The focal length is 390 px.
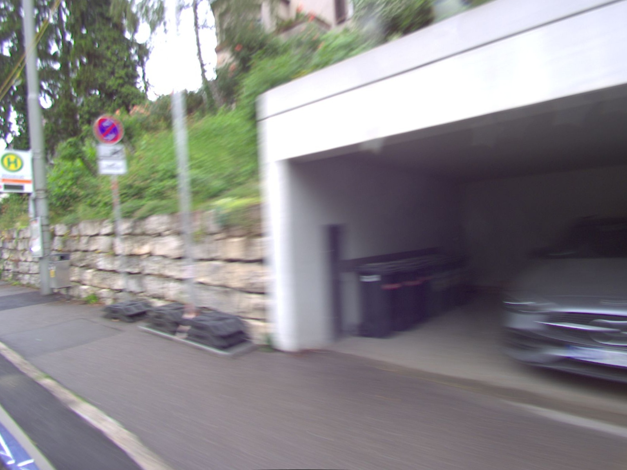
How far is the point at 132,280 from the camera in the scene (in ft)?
21.7

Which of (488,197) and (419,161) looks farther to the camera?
(488,197)

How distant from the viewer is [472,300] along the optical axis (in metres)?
7.15

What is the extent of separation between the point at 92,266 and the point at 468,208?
8.11 metres

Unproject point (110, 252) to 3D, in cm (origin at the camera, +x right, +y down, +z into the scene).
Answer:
(-399, 33, 759)

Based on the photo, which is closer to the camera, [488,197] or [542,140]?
[542,140]

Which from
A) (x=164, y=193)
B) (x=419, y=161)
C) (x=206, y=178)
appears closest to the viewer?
(x=419, y=161)

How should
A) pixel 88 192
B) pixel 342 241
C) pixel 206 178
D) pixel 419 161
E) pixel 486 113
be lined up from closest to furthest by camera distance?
pixel 486 113, pixel 342 241, pixel 419 161, pixel 206 178, pixel 88 192

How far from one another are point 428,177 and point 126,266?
555cm

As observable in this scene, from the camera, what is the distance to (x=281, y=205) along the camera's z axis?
427 cm

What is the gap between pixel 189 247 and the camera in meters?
5.70

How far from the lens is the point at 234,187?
6.22 m

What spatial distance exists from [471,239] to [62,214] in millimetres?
11290

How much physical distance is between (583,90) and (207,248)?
440cm

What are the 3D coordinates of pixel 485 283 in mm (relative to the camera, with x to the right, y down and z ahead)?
(3587, 980, 8239)

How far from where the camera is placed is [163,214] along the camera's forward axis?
626 centimetres

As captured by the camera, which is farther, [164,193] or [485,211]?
[485,211]

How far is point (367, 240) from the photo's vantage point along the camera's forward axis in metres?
5.47

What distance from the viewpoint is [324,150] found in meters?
4.23

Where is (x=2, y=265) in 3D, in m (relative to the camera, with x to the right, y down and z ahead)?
(-10.45, 0.99, 12.90)

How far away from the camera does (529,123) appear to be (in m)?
4.27

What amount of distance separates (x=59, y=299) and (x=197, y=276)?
15.6 ft

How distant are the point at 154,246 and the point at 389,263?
3891mm
